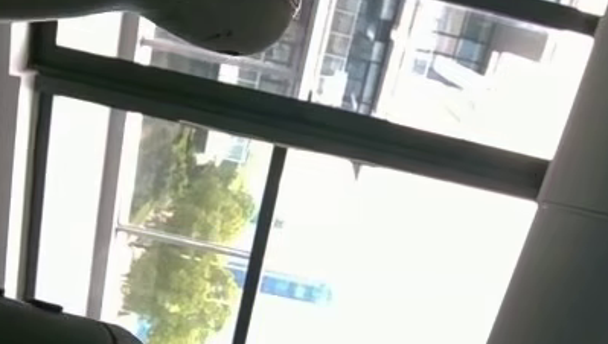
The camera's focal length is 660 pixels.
[request] What's the range from the camera to the spot at (436, 276)?
[reply] ~10.2 ft
[request] need distance the spot at (593, 162) to the spot at (390, 133)
[reply] ~2.9 ft
[request] distance camera the spot at (390, 133)
[reply] ~9.6 ft
[request] Looking at this photo, what's the depth of the spot at (323, 233)?
[reply] ~10.1 ft
[request] Estimate the distance between the camera and the spot at (401, 151).
[reply] ~9.6 ft
[request] Estimate how far from the lens the spot at (496, 215) is.
[reply] ~10.0 ft
[request] Distance of the spot at (470, 227) from the lens?
[reply] ~10.0 ft
